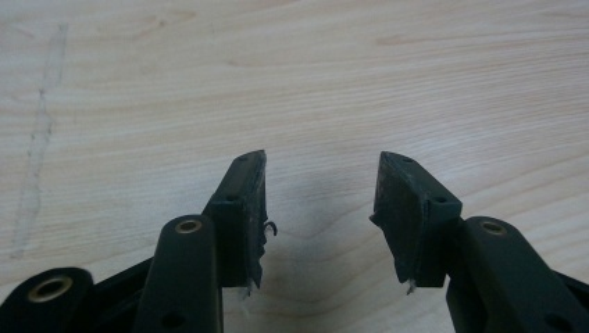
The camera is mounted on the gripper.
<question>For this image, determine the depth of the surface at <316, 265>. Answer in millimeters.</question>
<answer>Close to 121 millimeters.</answer>
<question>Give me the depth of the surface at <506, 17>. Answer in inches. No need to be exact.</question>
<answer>Somewhere near 8 inches.</answer>
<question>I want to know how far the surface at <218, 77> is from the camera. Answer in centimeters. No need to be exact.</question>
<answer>Depth: 17 centimeters.</answer>
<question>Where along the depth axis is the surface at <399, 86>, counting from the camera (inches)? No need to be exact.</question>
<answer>The surface at <399, 86> sits about 7 inches away.</answer>
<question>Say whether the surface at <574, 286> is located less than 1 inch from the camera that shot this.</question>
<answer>no</answer>
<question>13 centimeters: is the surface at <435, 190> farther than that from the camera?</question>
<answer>no</answer>
